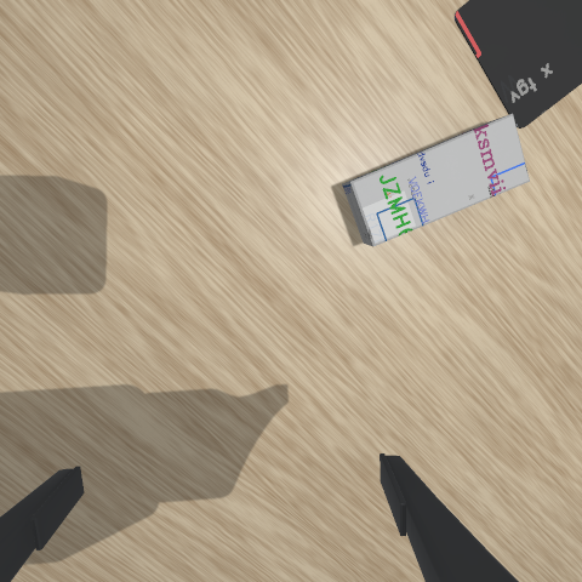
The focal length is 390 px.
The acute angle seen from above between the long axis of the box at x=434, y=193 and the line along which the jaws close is 20 deg.
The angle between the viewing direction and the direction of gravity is 13 deg.
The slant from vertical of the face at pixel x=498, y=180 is 90 deg.
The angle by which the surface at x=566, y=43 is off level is 0 deg.
